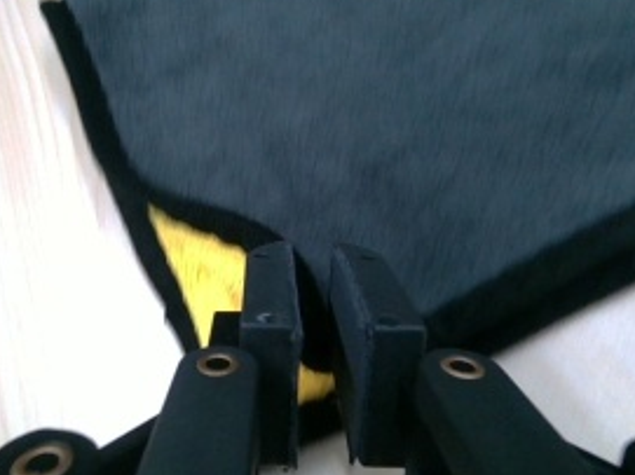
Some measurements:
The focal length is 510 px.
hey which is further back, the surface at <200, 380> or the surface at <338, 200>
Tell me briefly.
The surface at <338, 200> is the farther one.
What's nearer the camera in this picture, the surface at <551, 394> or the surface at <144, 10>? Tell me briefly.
The nearer one is the surface at <551, 394>.
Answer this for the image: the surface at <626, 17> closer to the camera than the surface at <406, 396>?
no
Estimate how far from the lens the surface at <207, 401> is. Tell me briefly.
Approximately 0.060 m.
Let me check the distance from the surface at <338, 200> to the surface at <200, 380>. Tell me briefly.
They're about 0.079 m apart.
